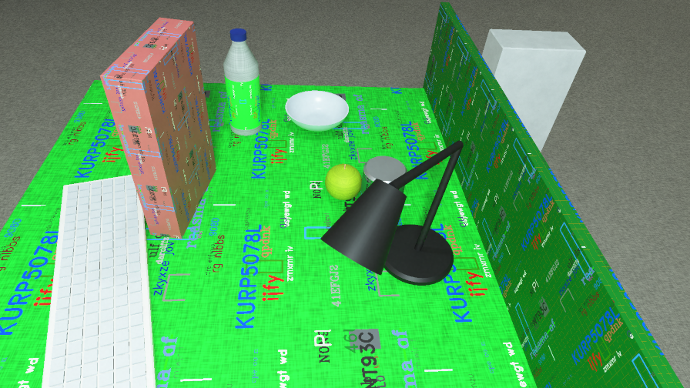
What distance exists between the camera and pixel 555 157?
2.61 meters

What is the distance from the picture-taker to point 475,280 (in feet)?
2.48

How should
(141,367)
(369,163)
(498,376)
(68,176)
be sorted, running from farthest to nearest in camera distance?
(68,176) → (369,163) → (498,376) → (141,367)

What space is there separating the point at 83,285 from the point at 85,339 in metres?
0.09

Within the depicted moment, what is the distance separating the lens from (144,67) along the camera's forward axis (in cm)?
59.7

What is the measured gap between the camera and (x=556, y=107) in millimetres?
1830

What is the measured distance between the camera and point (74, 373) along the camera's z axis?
0.58m

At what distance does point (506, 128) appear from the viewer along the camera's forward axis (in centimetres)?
72.5

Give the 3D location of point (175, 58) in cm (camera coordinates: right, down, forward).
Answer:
(-24.0, -19.2, 65.9)

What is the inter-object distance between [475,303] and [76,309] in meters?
0.58

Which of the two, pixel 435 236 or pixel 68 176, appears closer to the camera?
pixel 435 236

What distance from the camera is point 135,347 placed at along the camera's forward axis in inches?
24.18

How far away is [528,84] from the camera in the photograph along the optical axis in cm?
174.8

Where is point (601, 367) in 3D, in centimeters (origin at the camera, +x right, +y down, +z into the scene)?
(27.4, 18.5, 49.7)

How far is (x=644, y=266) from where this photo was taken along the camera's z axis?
81.13 inches

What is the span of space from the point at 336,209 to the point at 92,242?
1.328 feet

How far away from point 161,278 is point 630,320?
620mm

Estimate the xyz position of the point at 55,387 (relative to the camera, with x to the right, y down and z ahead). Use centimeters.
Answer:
(-35.4, 23.7, 56.9)

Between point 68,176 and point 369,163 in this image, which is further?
point 68,176

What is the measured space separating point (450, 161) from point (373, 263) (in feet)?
0.87

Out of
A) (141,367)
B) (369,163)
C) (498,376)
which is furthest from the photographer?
(369,163)

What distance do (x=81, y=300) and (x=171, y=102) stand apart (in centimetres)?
30.8
